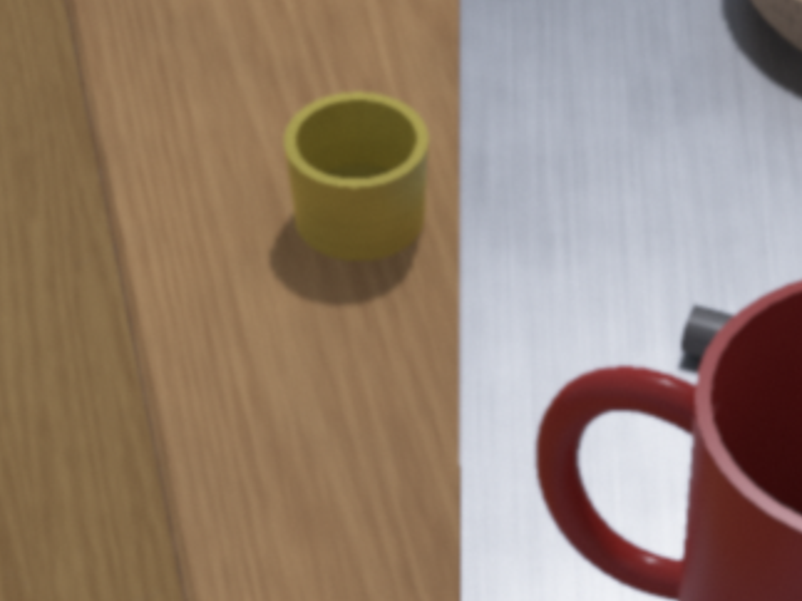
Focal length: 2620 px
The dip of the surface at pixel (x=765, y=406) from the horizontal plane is 90 deg.
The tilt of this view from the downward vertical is 46 deg.
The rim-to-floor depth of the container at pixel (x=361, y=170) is 2.2 cm.
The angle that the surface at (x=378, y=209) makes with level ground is 87 deg.
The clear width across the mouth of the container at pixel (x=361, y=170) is 3.2 cm.
